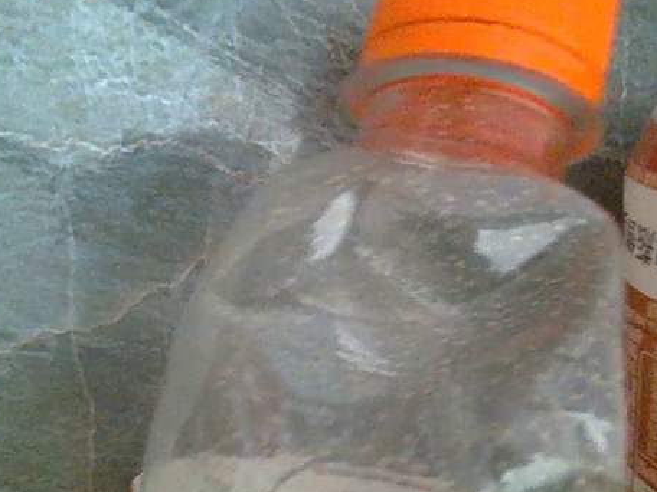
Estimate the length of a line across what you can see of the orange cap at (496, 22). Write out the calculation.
Actual span ≈ 3.0 cm
Opposite edges: (377, 3), (611, 42)
Apparent span = √((611 - 377)² + (42 - 3)²) = 237 px
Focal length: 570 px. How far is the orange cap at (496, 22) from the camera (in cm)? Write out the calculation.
Depth = focal length × actual span / apparent span = 570 × 3.0 / 237 = 7.2 cm
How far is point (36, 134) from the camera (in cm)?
7.7
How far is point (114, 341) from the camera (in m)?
0.085
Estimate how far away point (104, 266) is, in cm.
8.2
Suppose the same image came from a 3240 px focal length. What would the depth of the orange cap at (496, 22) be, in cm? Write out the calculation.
Depth = focal length × actual span / apparent span = 3240 × 3.0 / 237 = 41.0 cm
